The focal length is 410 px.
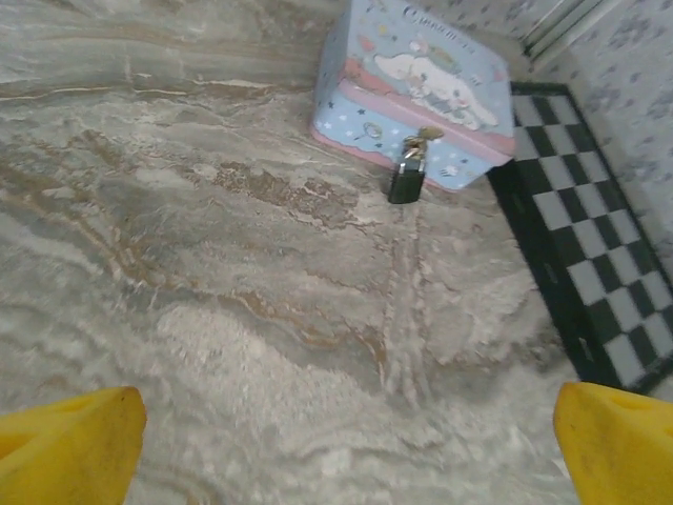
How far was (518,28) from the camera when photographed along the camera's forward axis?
623 millimetres

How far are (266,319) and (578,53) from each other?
63.0 centimetres

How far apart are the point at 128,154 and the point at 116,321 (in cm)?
11.7

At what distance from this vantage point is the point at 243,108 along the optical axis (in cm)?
34.1

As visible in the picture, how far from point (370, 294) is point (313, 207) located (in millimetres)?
84

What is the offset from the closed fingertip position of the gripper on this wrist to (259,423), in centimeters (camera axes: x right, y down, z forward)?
(-5.4, 7.4, 17.0)

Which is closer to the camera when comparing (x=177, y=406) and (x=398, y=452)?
(x=177, y=406)

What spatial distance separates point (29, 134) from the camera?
0.260 metres

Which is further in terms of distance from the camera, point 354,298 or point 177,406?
point 354,298

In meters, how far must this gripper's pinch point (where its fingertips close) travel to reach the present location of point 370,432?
0.223

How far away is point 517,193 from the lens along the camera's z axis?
428 mm

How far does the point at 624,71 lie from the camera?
1.866ft

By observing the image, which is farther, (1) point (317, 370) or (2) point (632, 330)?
(2) point (632, 330)

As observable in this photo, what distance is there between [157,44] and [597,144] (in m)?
0.510

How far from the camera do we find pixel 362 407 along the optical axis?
298 mm

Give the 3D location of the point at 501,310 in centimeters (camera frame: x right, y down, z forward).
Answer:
(15.3, 5.5, 39.6)

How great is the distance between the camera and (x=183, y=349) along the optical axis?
258mm

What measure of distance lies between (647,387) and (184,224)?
1.451 ft

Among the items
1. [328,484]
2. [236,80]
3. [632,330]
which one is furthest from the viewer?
[632,330]

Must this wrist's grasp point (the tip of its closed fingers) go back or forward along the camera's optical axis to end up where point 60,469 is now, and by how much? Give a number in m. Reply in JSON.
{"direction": "back", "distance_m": 0.025}

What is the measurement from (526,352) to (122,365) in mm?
341

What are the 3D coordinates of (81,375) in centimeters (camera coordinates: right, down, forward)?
(-14.6, 6.8, 22.9)

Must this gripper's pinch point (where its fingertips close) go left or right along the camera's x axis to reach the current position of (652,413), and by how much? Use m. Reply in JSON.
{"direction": "right", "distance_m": 0.055}

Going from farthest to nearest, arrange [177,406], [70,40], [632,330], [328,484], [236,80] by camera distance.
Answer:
1. [632,330]
2. [236,80]
3. [70,40]
4. [328,484]
5. [177,406]

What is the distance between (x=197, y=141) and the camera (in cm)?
31.1

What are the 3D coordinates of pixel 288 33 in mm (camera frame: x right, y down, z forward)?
(-51, -212, 396)

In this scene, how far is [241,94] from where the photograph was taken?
1.133 ft
